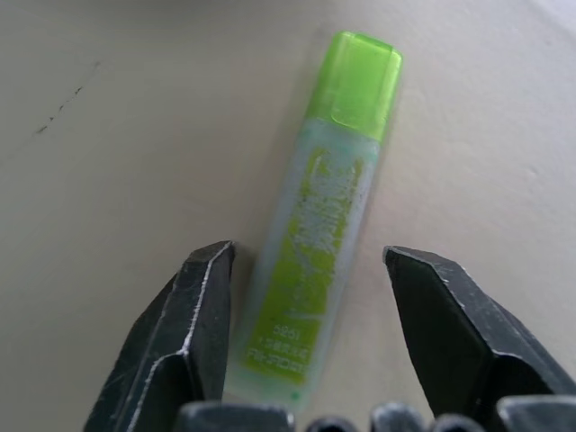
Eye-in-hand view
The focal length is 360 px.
Is the distance from the camera to the spot at <289, 323> smaller than the distance from the camera to the spot at <171, 283>?
(A) Yes
(B) No
Answer: (B) No
In terms of depth, which comes first from the camera: the spot at <259, 247> or the spot at <194, 321>?
(A) the spot at <259, 247>
(B) the spot at <194, 321>
Answer: (B) the spot at <194, 321>
Please report the distance between the lens and the spot at <415, 247>.
(A) 4.4 inches
(B) 8.3 inches
(C) 29.1 inches
(D) 15.6 inches
Answer: (A) 4.4 inches
Estimate how far from the lens the spot at <230, 346> is.
(A) 2.5 inches
(B) 5.7 inches
(C) 3.7 inches
(D) 8.6 inches
Answer: (C) 3.7 inches
I'm wondering how far the spot at <242, 389> is from the spot at <230, 346>.
(A) 1.0 inches
(B) 0.5 inches
Answer: (B) 0.5 inches
At what distance from the camera does the spot at <242, 389> appear?
(A) 2.2 inches
(B) 1.3 inches
(C) 0.8 inches
(D) 3.7 inches
Answer: (D) 3.7 inches
